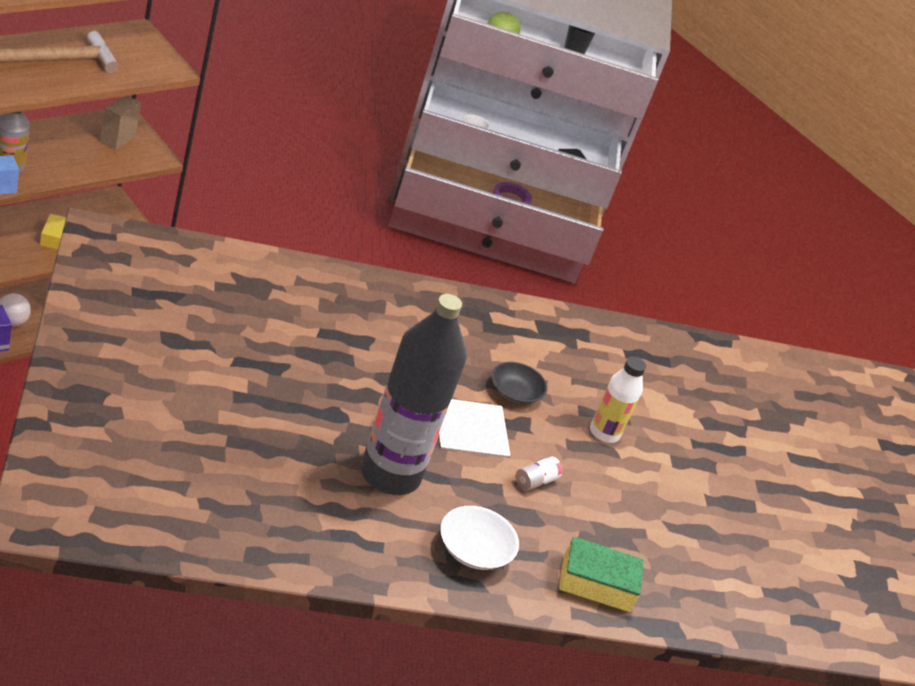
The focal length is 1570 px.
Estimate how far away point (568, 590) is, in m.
2.089
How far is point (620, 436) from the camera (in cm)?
235.3
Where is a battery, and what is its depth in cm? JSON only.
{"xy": [538, 474], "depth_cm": 220.9}
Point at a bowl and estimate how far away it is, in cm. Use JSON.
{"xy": [518, 382], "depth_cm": 239.1}
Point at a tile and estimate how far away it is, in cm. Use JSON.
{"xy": [475, 429], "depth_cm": 228.3}
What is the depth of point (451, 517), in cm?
210.5
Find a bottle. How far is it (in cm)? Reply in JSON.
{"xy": [416, 401], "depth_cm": 203.5}
